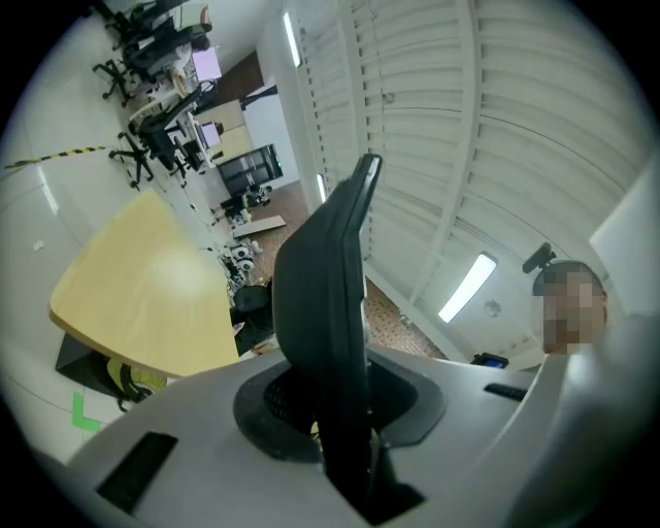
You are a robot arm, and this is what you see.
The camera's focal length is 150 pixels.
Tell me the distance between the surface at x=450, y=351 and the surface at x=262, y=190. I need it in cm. 491.7 cm.
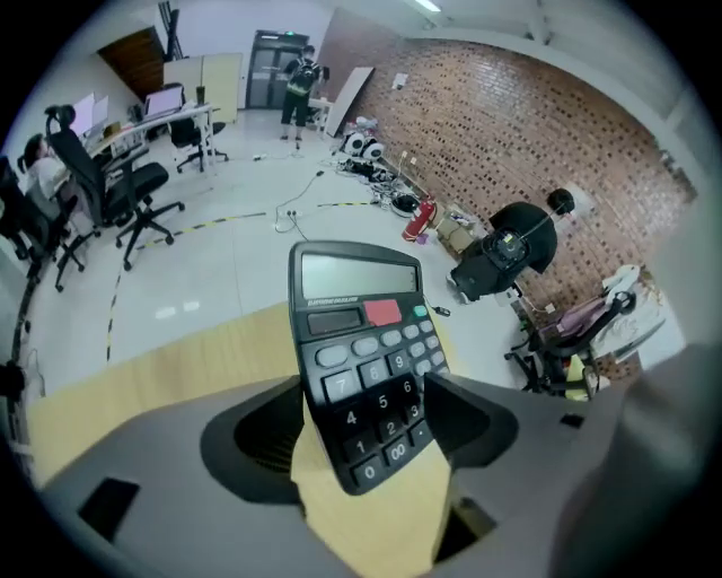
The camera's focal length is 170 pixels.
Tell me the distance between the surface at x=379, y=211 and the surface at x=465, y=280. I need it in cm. 107.9 cm.
